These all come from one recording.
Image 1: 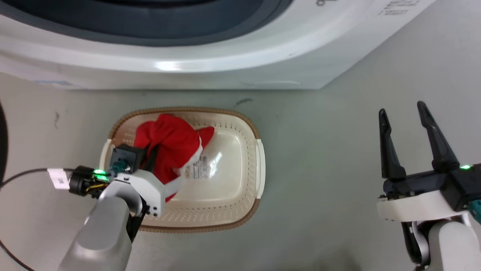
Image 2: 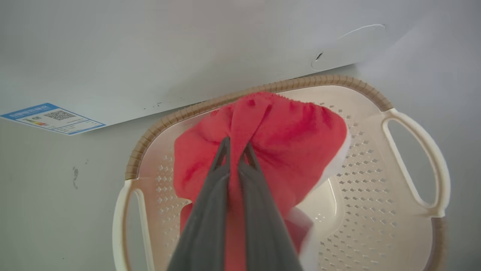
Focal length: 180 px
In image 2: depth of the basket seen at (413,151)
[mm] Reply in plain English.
341 mm.

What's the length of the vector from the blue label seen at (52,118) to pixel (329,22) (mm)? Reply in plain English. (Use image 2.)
Just about 407 mm.

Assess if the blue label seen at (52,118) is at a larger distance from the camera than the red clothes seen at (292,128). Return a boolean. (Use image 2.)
True

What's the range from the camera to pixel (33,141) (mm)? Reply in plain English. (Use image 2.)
It's roughly 365 mm from the lens.

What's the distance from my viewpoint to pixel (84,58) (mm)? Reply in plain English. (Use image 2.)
I'd estimate 180 mm.

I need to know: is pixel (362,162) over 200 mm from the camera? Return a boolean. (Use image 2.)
True

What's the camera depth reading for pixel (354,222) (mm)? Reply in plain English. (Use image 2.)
Around 279 mm.

